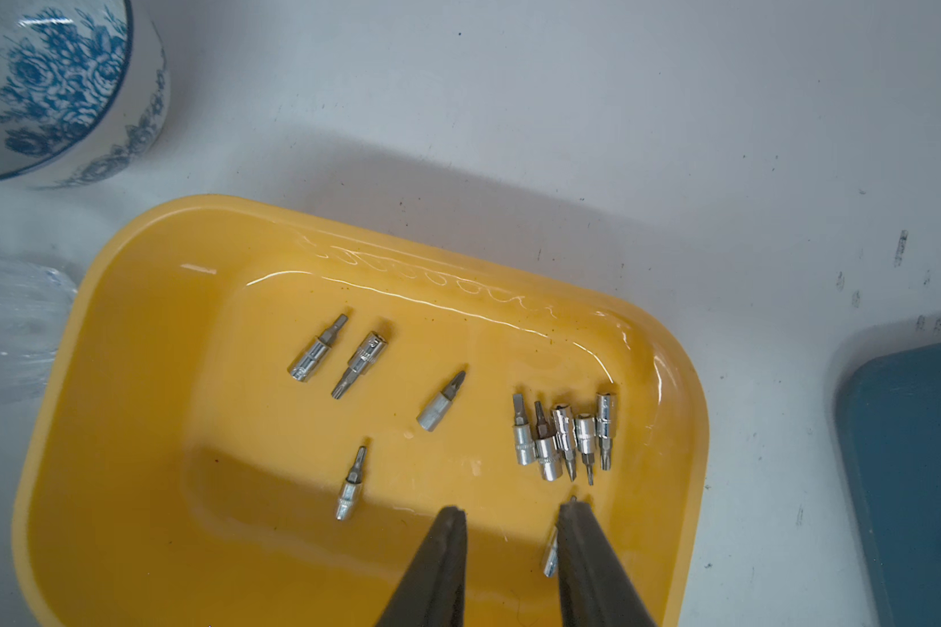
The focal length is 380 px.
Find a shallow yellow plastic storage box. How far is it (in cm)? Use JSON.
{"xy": [188, 459], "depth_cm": 20.0}
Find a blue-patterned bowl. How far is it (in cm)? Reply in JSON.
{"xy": [40, 66], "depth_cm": 19.7}
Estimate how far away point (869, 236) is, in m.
0.234
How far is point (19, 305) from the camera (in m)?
0.199
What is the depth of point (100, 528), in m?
0.165
